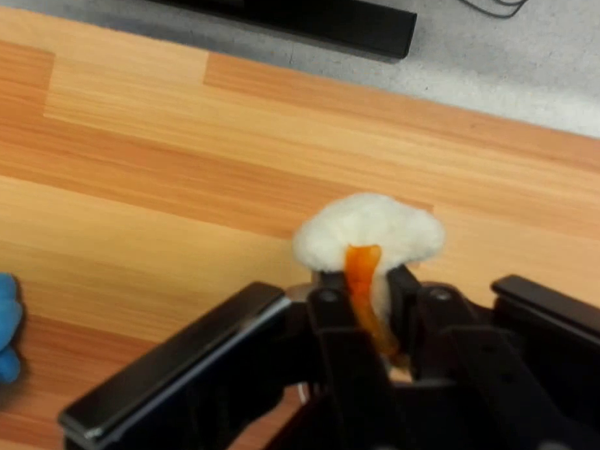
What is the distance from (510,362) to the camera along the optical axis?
0.312ft

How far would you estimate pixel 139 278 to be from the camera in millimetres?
232

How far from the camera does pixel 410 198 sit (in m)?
0.234

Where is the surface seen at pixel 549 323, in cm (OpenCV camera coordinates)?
(5.8, 2.3, 11.5)

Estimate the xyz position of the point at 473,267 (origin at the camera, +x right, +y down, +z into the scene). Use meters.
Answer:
(0.085, 0.021, 0.237)

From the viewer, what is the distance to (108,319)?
232 millimetres

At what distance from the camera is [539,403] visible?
0.266ft

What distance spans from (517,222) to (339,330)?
16.5 centimetres

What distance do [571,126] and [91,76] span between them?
85.9 cm

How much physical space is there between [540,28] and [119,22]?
0.733 m

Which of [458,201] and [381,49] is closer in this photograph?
[458,201]

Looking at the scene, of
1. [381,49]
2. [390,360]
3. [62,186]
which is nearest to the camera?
[390,360]

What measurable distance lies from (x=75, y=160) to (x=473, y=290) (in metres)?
0.205

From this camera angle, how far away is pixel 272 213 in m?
0.232

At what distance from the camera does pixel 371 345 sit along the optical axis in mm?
99

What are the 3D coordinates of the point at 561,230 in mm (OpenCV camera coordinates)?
(127, 3, 237)

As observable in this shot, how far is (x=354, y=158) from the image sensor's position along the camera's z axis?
232mm

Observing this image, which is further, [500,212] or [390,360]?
[500,212]

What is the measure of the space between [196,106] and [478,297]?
6.53 inches

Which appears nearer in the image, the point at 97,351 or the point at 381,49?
the point at 97,351

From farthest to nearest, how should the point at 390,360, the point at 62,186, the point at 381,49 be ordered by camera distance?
the point at 381,49 > the point at 62,186 > the point at 390,360

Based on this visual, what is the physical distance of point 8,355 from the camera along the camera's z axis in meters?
0.223
